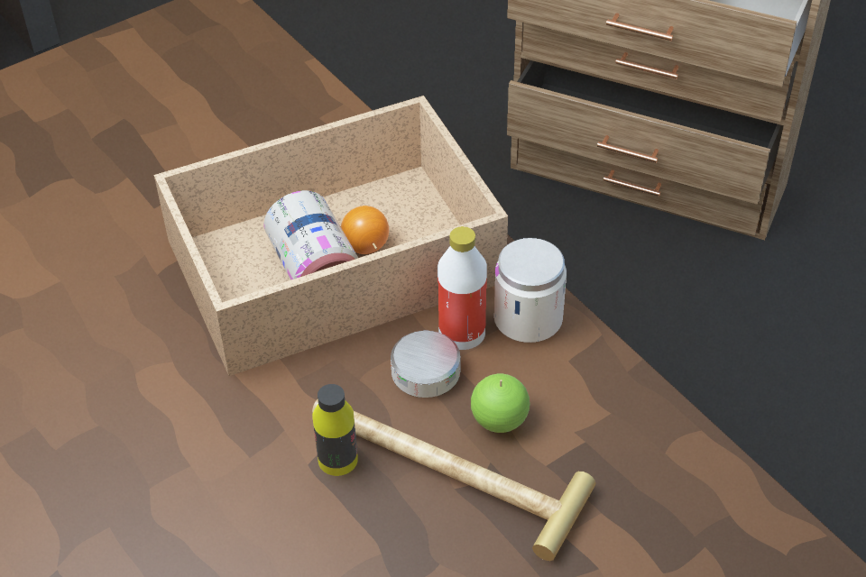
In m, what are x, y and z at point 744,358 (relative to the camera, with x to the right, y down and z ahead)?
(0.622, 0.140, 2.741)

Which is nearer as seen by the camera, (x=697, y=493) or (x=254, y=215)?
(x=697, y=493)

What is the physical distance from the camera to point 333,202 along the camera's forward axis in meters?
1.901

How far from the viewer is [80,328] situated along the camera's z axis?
5.749 feet

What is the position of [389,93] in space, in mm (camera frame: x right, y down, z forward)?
(-106, -473, 3323)

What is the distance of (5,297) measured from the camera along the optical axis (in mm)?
1790

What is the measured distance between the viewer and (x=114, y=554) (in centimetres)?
152.4

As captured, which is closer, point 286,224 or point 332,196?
point 286,224

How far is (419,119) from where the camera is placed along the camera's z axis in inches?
74.20

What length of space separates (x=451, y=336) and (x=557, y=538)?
12.45 inches

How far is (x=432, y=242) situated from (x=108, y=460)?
46.5 centimetres

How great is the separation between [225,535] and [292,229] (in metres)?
0.412

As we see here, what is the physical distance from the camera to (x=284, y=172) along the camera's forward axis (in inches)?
72.73

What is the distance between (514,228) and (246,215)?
1210mm

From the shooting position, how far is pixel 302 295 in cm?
165.1

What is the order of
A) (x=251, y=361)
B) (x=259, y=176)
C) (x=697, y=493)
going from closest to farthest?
(x=697, y=493) → (x=251, y=361) → (x=259, y=176)

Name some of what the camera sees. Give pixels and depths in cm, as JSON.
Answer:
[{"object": "jar", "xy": [529, 290], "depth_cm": 165.4}]

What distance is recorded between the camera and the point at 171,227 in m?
1.769
